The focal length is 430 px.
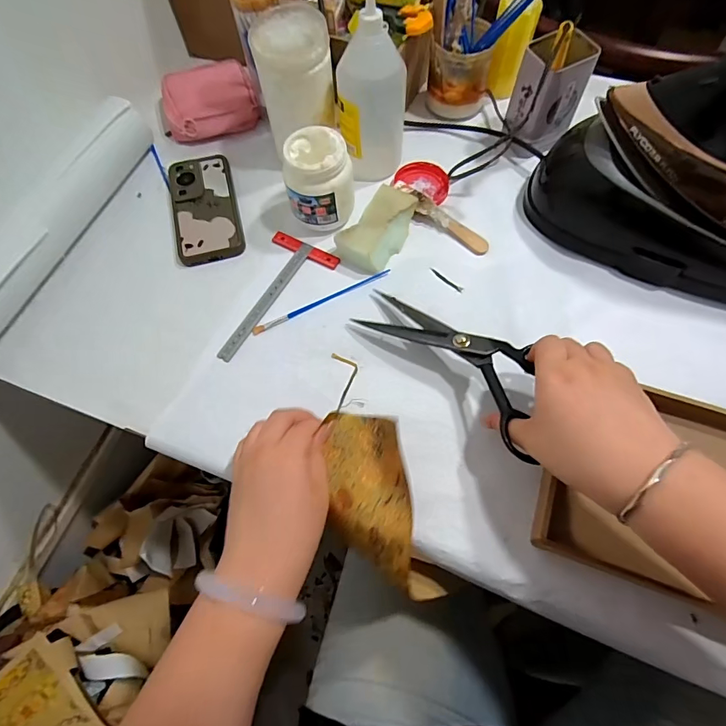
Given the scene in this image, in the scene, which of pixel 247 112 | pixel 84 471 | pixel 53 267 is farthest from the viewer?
pixel 84 471

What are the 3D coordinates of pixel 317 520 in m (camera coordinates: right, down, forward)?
(-0.036, 0.124, 0.343)

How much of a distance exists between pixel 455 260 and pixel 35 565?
793 millimetres

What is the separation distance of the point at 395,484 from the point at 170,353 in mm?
285

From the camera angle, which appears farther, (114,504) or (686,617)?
(114,504)

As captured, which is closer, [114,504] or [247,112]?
[247,112]

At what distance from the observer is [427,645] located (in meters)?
0.49

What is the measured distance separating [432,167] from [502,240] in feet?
0.46

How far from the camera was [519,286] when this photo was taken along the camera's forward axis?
48.3cm

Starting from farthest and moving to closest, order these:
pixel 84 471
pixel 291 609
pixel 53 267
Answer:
pixel 84 471 → pixel 53 267 → pixel 291 609

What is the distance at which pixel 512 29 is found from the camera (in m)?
0.55

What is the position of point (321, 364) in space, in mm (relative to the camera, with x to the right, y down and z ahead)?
(-44, 2, 456)

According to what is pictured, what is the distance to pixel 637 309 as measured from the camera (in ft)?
1.53

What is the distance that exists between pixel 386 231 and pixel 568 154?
0.22 metres

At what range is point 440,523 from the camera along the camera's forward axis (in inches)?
15.16

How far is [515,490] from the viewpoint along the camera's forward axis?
0.40 meters

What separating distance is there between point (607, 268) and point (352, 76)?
1.157ft

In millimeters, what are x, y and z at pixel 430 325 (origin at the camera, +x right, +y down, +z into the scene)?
(69, -38, 437)

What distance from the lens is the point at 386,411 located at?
0.43 m

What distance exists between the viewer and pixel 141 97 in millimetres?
604

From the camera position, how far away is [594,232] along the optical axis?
493 millimetres

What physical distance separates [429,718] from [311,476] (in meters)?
0.32

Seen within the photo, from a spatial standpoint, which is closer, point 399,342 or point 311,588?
point 399,342
